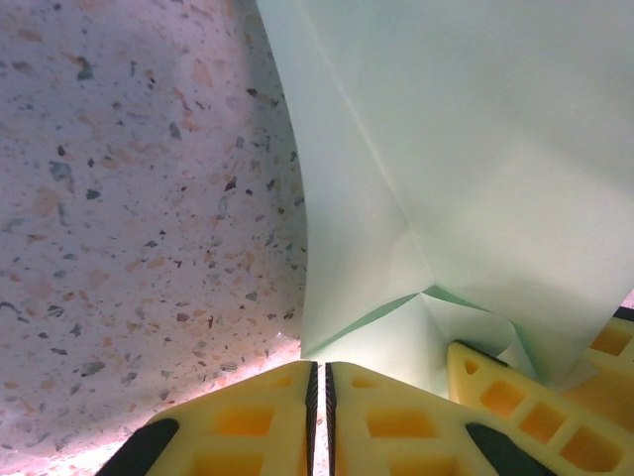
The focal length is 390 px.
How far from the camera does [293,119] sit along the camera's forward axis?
84mm

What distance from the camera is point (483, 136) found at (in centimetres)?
9.5

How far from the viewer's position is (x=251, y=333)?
0.097 meters

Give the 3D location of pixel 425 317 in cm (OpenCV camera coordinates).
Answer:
(3.5, 2.6, 12.6)

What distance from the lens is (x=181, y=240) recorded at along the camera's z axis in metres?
0.081

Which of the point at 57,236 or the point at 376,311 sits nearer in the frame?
the point at 57,236

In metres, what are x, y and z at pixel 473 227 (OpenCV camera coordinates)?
(0.043, -0.003, 0.106)

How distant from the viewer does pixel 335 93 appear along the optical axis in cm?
8.6

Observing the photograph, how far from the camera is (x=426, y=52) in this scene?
0.087 metres

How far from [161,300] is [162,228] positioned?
0.054 ft

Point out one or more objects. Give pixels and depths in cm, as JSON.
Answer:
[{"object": "green paper", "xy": [466, 148], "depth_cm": 9.7}]

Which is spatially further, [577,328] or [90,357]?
[577,328]

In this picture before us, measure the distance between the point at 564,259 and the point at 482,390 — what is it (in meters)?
0.043

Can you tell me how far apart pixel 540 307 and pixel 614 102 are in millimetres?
57

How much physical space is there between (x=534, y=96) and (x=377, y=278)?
2.32 inches

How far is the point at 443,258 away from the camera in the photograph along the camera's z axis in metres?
0.116

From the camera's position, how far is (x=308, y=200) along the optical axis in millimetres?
92
